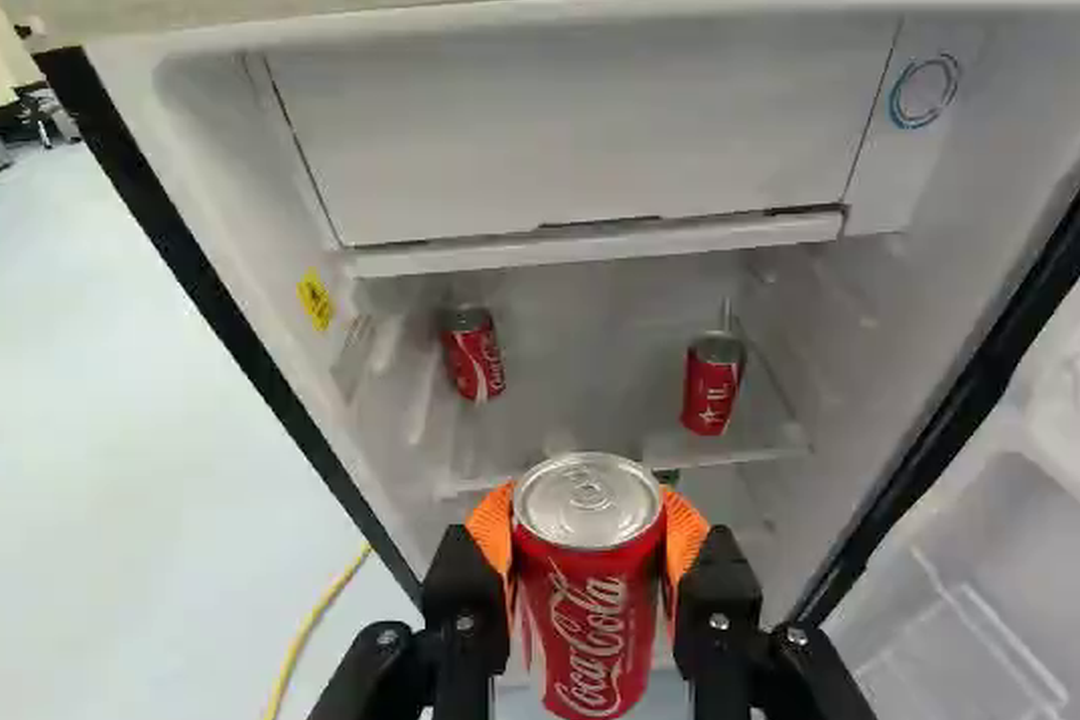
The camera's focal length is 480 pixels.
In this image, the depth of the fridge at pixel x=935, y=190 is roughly 308 mm.
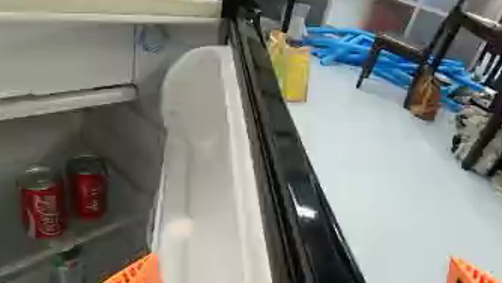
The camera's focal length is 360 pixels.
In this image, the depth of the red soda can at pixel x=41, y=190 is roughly 515 mm.
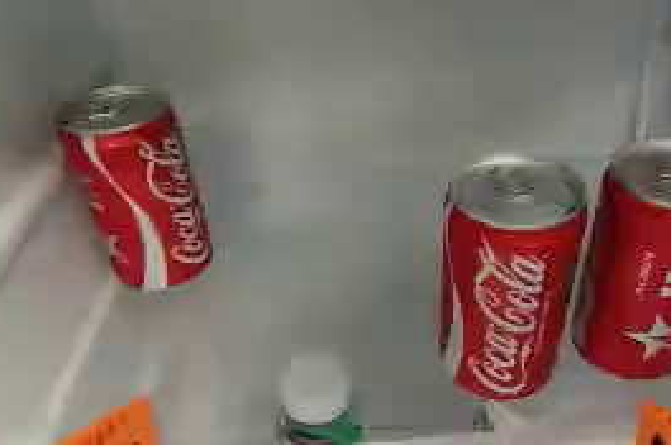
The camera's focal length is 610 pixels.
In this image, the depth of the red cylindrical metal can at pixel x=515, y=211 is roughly 231 mm.
